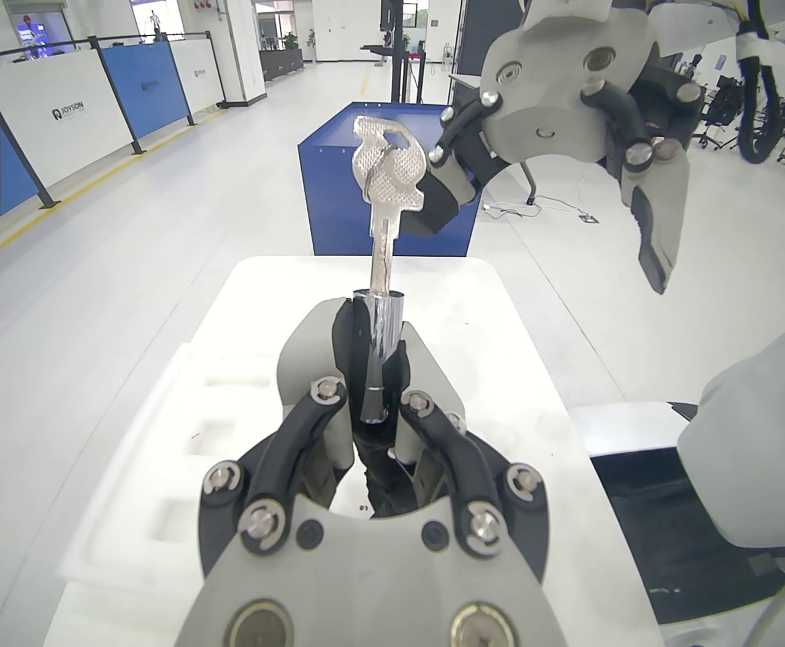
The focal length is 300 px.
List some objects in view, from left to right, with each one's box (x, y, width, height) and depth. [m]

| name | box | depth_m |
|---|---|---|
| white foam tray | [60, 344, 310, 254] | 0.276 |
| blue partition panel | [103, 42, 85, 96] | 3.219 |
| white partition panel | [170, 39, 54, 74] | 4.034 |
| green potted plant | [282, 32, 17, 18] | 5.518 |
| blue box | [298, 102, 181, 154] | 0.704 |

